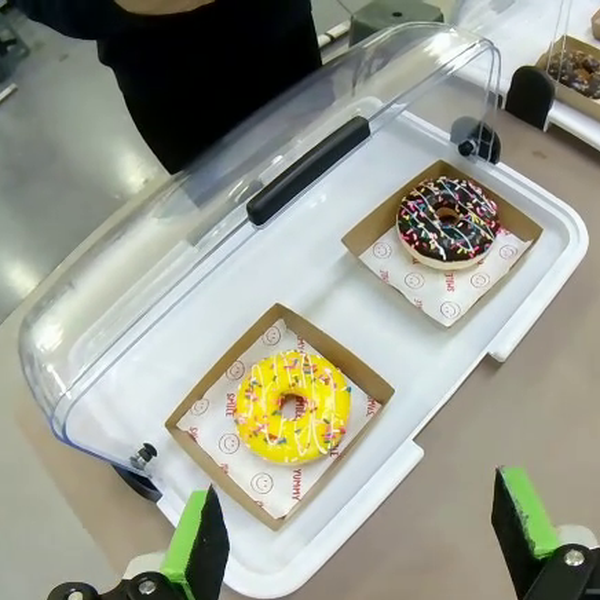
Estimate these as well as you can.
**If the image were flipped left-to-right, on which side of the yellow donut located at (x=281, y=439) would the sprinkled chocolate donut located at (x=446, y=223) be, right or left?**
left

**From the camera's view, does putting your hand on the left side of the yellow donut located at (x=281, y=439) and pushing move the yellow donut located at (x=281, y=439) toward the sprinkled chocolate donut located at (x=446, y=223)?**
yes

